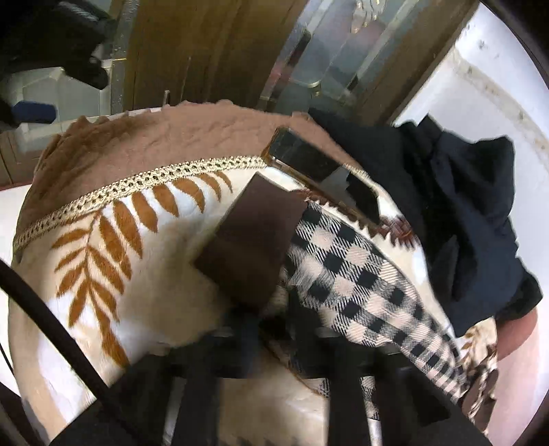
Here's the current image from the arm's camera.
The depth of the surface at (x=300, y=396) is 9.6 cm.
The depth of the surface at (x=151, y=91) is 43.6 cm.
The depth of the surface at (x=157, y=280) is 9.9 cm.
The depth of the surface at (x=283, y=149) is 20.9 cm.
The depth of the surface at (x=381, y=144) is 30.9 cm.
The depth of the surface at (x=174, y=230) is 11.5 cm.
